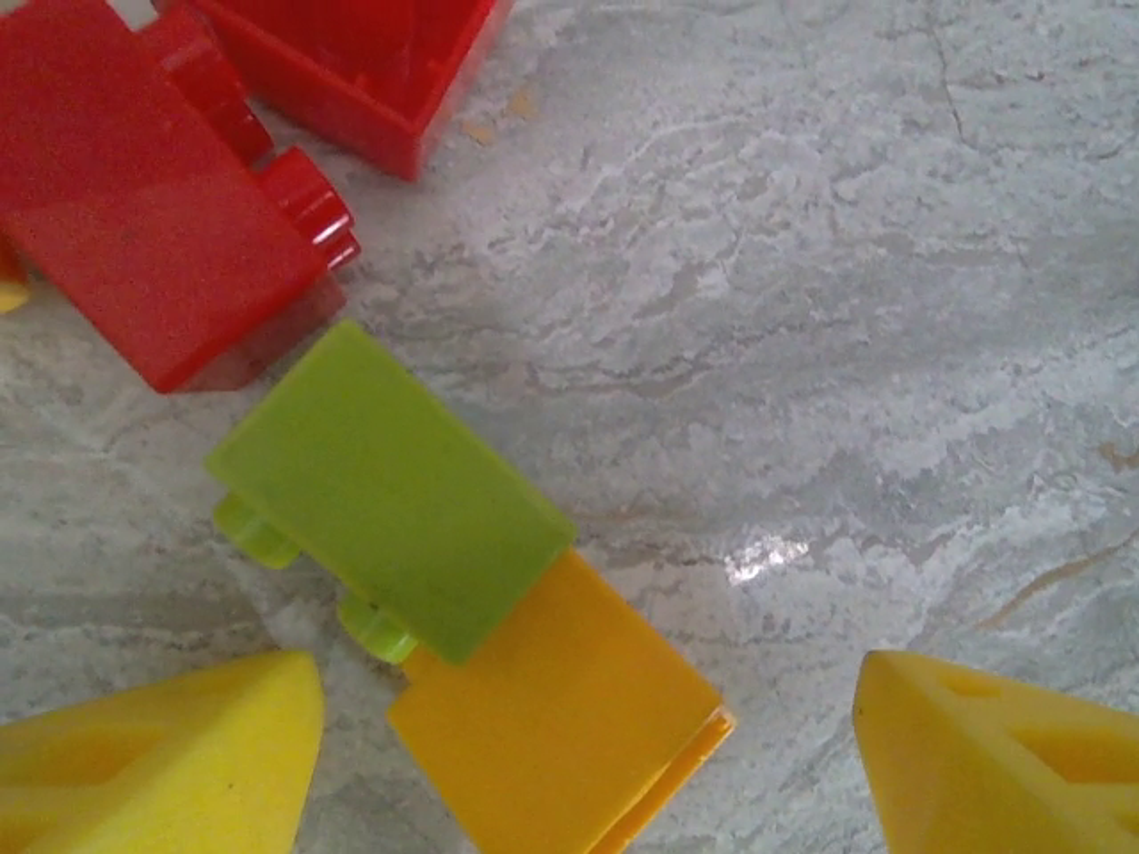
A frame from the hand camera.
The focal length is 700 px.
(1) What's the 3D distance the orange brick at x=554, y=714 to the red brick at x=152, y=233?
1) 2.5 inches 2) 4.9 inches
Solution: 1) 2.5 inches
(2) Along whichever side is longest, how long is the green brick at x=383, y=490?
1) 1.2 inches 2) 2.2 inches
Solution: 1) 1.2 inches
(3) What gripper opening do I need for the green brick at x=383, y=490?
1) 3.0 inches 2) 1.2 inches 3) 0.7 inches 4) 1.9 inches
Solution: 3) 0.7 inches
